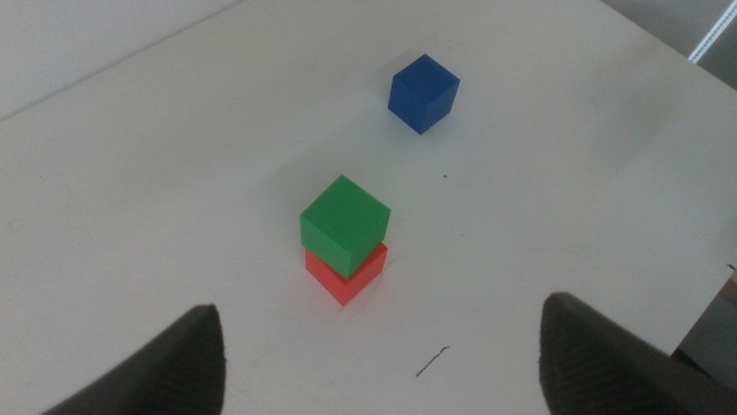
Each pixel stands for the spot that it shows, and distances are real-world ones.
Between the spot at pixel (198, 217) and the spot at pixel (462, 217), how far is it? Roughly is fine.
10 inches
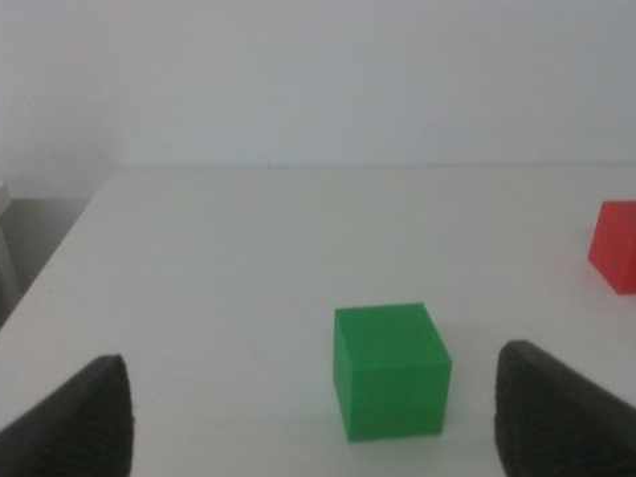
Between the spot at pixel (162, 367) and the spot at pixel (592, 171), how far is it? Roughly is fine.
19 inches
